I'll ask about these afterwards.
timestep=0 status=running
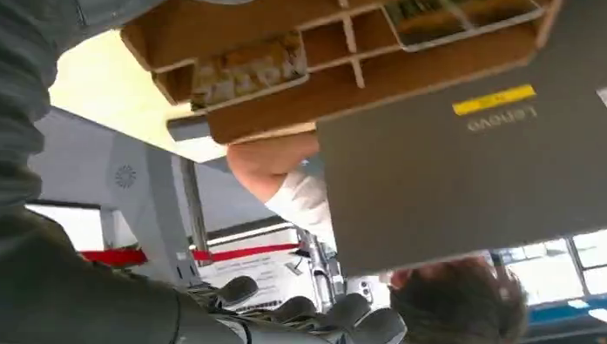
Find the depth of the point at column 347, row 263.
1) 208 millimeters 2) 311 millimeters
2
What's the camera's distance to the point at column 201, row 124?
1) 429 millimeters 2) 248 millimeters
1
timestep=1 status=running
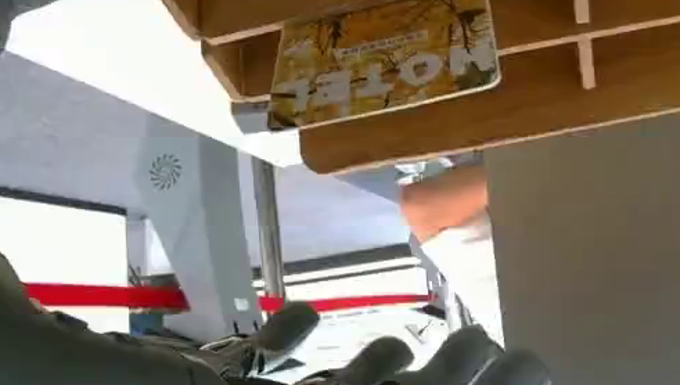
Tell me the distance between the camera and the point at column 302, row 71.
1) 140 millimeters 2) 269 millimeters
1
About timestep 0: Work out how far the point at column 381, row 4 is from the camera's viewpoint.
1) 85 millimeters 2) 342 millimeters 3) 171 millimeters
3
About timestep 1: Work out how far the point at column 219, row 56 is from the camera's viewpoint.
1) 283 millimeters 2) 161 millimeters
2
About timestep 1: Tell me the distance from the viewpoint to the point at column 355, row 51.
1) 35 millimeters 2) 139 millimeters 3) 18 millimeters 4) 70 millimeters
2
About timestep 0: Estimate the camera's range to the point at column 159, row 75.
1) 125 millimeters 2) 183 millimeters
2
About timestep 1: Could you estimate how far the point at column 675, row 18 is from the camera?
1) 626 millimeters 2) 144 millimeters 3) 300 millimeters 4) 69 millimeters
2
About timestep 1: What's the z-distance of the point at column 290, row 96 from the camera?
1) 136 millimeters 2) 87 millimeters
1
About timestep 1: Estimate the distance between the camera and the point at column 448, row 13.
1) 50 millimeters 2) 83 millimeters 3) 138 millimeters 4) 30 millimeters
3
